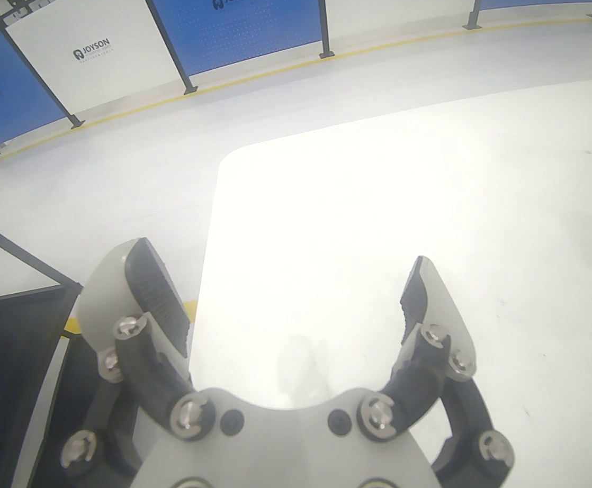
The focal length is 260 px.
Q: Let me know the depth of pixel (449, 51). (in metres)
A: About 2.145 metres.
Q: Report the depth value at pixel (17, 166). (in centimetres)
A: Looks like 249.0 centimetres.
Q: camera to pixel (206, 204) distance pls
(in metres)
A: 1.528 metres or so.
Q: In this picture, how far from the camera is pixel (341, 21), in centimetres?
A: The depth is 233.9 centimetres.
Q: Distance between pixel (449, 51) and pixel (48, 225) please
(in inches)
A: 138.9 inches or so.
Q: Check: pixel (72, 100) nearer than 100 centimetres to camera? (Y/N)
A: N
